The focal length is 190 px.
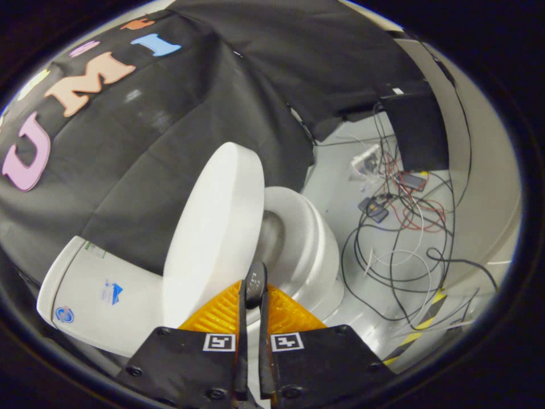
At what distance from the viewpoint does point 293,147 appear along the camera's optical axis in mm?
936

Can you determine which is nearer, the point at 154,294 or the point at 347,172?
the point at 154,294

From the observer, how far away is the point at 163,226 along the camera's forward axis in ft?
2.004

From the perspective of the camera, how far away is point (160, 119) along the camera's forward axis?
0.538 m

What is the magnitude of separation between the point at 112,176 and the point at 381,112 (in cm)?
135.2

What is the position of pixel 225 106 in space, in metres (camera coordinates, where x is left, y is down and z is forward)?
(0.195, -0.504, 0.701)

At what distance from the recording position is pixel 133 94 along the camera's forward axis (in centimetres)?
41.8

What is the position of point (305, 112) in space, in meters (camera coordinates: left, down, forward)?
(-0.201, -0.608, 0.945)

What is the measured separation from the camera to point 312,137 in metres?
1.049

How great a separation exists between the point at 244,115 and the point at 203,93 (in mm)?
225

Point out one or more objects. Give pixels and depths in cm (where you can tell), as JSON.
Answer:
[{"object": "black cloth wall", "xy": [125, 159], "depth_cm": 48.3}, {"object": "raised white plastic toilet lid", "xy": [213, 228]}]

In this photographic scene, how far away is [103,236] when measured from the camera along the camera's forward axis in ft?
1.487

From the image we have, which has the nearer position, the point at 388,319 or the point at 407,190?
the point at 388,319

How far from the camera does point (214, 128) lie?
68.8cm

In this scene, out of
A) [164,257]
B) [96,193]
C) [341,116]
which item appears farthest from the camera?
[341,116]

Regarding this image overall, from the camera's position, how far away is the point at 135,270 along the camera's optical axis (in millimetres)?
409

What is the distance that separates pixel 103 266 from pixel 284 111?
3.502 feet

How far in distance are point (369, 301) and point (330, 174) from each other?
0.636 meters
